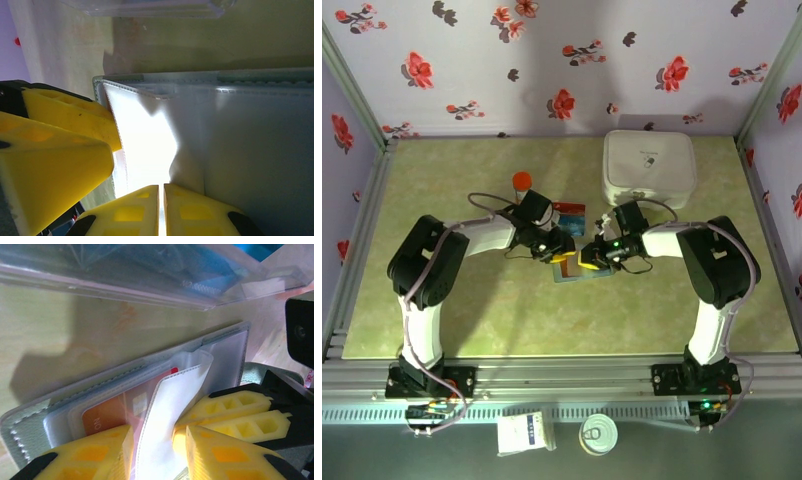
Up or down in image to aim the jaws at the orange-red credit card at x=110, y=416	Up
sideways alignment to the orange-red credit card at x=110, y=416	2 cm to the left
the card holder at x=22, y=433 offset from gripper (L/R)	5 cm to the left
